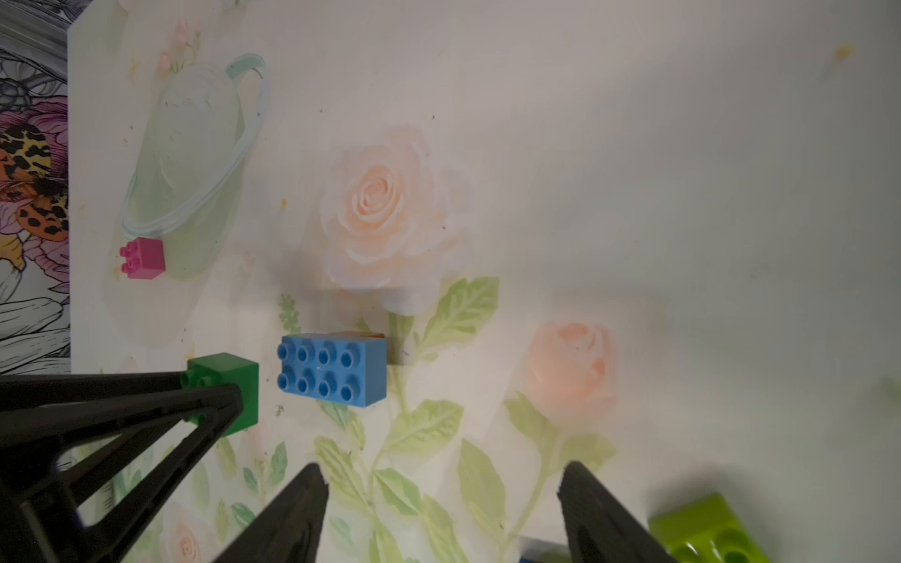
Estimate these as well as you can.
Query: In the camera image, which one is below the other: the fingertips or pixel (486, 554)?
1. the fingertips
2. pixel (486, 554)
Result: 2
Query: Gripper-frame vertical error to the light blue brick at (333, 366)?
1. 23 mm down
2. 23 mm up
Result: 1
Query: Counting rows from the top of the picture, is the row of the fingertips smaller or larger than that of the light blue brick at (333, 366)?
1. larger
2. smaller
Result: 1
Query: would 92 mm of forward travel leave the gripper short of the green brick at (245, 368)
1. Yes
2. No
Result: 2
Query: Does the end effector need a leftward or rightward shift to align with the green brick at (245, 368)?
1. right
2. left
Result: 2
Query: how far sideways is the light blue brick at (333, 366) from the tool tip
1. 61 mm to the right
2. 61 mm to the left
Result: 2
